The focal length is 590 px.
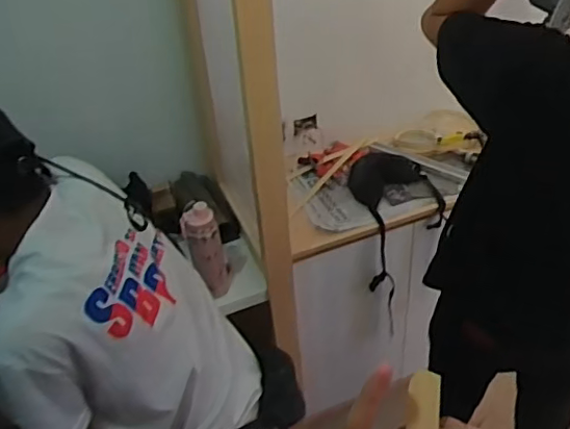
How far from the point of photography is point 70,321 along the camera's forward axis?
2.472 ft

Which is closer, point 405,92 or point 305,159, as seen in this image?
point 305,159

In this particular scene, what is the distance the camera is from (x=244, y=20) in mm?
1090

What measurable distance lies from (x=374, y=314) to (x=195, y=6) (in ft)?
3.282

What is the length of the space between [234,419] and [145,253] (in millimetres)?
330

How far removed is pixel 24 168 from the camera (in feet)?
2.732

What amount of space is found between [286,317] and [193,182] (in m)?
0.434

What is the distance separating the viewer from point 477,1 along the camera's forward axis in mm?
1046

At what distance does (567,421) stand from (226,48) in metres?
1.229

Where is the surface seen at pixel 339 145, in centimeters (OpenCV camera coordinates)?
(17.4, -22.0, 188.7)

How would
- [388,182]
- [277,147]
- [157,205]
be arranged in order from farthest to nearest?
[388,182] > [157,205] > [277,147]

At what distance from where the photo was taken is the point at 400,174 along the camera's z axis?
5.695ft

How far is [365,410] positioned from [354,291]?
1.325 meters

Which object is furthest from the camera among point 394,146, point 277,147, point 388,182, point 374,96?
point 374,96

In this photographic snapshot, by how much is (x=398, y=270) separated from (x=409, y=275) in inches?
2.28

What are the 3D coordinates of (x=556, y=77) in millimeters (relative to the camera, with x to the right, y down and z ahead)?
(419, -210, 911)

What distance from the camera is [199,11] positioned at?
1.505 m

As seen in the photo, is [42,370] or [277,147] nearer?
[42,370]

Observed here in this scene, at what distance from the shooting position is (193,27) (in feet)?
5.180

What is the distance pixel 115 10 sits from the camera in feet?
4.450

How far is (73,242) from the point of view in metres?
0.812

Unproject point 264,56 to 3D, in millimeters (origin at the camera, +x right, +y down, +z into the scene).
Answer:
(-39, -303, 1139)

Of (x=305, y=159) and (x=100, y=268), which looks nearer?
(x=100, y=268)
